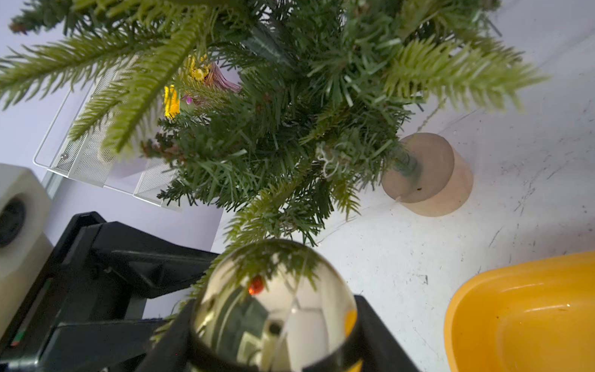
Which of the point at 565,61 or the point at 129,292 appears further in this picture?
the point at 565,61

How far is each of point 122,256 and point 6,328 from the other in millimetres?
56

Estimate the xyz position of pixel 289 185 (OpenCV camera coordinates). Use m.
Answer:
(-0.005, -0.001, 0.160)

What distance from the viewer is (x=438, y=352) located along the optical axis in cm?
26.5

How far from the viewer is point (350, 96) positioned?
0.13 meters

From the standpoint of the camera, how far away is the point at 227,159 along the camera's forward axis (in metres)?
0.12

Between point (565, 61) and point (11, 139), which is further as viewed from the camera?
point (11, 139)

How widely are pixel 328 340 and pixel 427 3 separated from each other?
0.12 meters

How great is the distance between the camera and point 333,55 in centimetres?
11.7

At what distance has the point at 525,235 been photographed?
0.25m

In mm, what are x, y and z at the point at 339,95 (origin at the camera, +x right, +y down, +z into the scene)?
(21, -43, 129)

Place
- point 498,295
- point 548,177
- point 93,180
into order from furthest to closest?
1. point 93,180
2. point 548,177
3. point 498,295

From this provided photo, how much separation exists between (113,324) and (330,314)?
130 mm

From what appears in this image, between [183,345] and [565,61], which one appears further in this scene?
[565,61]

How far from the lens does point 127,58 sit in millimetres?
114

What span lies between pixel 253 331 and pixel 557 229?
0.916 feet

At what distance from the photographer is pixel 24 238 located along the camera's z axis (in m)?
0.11

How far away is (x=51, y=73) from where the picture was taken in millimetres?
102

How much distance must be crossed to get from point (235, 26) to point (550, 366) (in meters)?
0.31

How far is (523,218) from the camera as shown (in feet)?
0.82

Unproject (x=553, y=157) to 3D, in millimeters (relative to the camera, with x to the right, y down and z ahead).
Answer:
(226, -25, 248)

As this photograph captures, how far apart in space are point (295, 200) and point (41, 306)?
149 millimetres

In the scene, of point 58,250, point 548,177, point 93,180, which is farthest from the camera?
point 93,180
